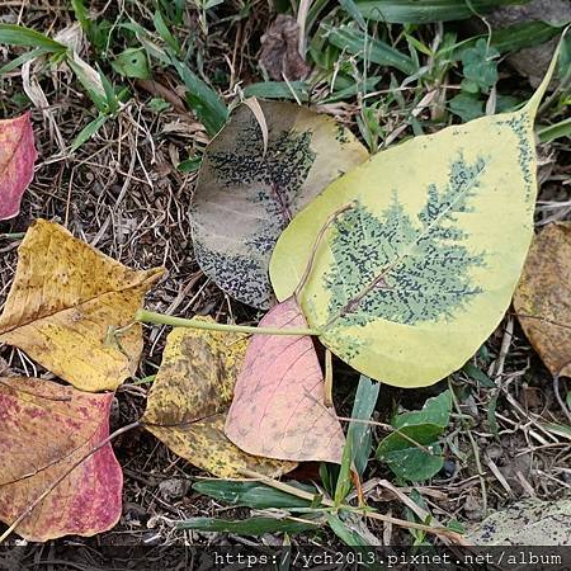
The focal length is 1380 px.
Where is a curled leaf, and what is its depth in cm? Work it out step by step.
Pixel: (262, 190)
Endpoints: (211, 277), (307, 109)
Size in pixels = √((307 - 211)² + (277 - 109)²) = 193 px
Actual size ≈ 7.2 cm
Depth = focal length · actual size / size in pixels = 1380 · 7.2 / 193 = 51.5 cm
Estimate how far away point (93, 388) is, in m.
0.494
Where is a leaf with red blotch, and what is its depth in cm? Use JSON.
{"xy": [36, 461], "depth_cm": 48.2}
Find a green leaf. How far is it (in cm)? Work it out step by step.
Pixel: (418, 248)
Endpoints: (326, 347), (555, 57)
Size in pixels = √((555 - 326)² + (347 - 57)²) = 370 px
Actual size ≈ 12.9 cm
Depth = focal length · actual size / size in pixels = 1380 · 12.9 / 370 = 48.1 cm
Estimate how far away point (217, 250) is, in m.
0.516
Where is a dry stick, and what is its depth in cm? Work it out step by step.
Pixel: (354, 509)
Endpoints: (240, 471), (466, 542)
Size in pixels = √((466 - 240)² + (542 - 471)²) = 237 px
Actual size ≈ 8.3 cm
Depth = focal length · actual size / size in pixels = 1380 · 8.3 / 237 = 48.3 cm
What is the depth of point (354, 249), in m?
0.494
